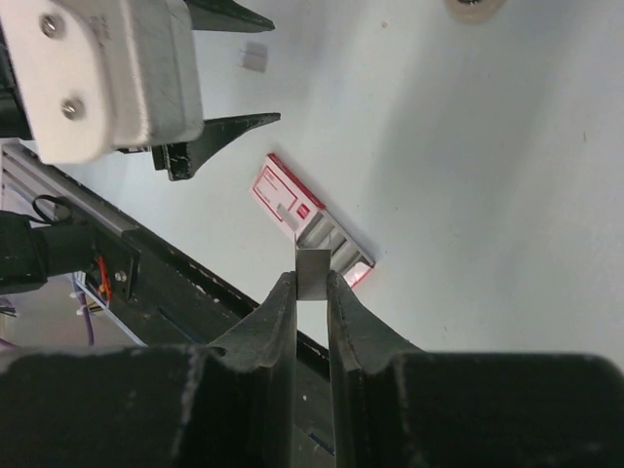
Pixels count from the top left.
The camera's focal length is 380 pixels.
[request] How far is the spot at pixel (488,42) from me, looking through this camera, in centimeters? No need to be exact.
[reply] 22cm
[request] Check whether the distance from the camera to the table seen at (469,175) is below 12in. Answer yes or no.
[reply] Yes
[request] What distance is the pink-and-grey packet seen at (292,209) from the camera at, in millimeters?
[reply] 306mm
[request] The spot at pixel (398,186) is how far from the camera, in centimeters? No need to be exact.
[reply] 26cm
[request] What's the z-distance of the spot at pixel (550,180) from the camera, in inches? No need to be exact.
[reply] 8in
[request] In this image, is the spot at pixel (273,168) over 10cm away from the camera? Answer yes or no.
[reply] Yes
